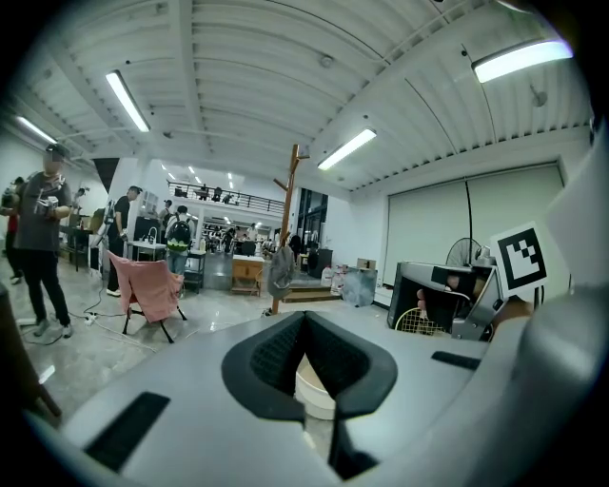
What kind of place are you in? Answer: A large indoor workshop or open office
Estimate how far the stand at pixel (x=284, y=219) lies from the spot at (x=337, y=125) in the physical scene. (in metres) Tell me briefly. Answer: The spot at (x=337, y=125) and the stand at pixel (x=284, y=219) are 2.15 metres apart.
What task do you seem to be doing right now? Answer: Unclear; the gripper isn't visibly holding anything
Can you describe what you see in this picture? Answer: A fisheye view past a grey gripper with black fingers shows a large white-ceilinged workshop with several people standing around, a pink folding chair, a wooden coat rack and a black-and-white square marker on the right.
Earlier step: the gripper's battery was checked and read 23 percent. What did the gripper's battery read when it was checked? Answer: 23 percent
